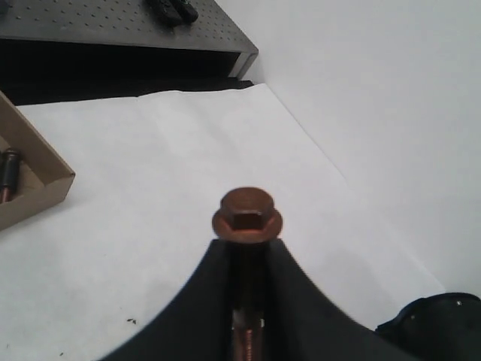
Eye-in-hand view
Sweeping your eyes across from the left edge, would the brown cardboard box seen at x=47, y=177 be seen after or before the midpoint?
before
After a quarter turn to the left, which edge would the brown cardboard box seen at x=47, y=177 be closer to, the bottom or top?
bottom
